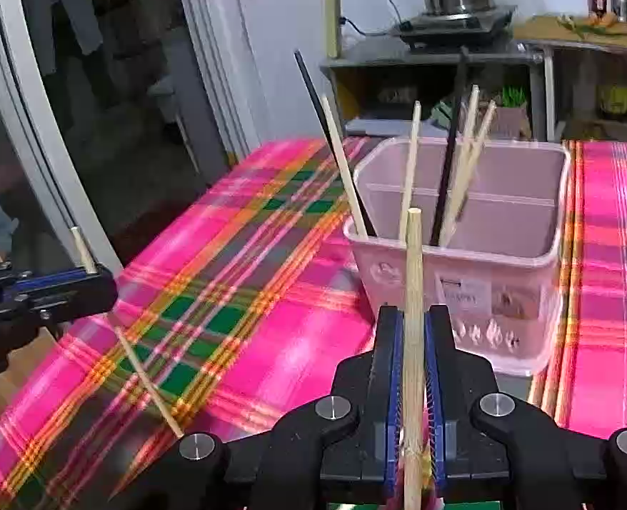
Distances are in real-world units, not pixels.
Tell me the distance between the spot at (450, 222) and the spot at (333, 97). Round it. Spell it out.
four feet

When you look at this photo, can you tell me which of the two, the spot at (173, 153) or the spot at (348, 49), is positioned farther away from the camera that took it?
the spot at (173, 153)

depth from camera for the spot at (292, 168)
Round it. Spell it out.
two feet

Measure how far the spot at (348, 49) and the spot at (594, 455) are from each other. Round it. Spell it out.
five feet

